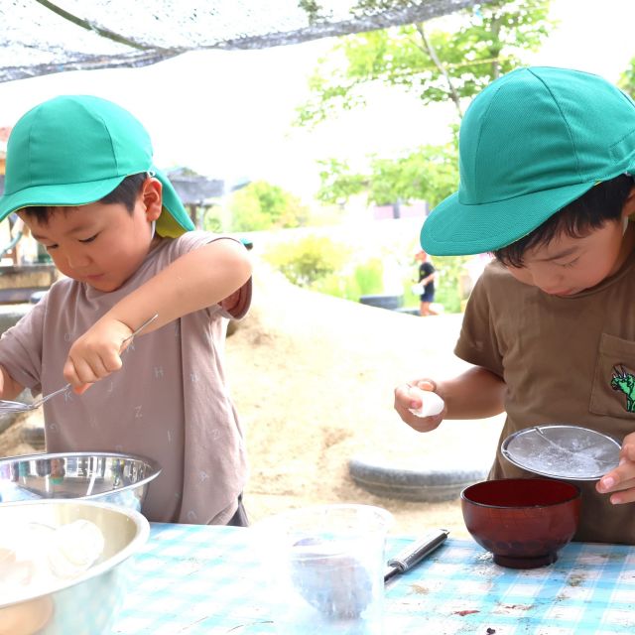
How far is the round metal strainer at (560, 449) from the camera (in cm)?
109.9
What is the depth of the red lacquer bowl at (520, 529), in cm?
95.2
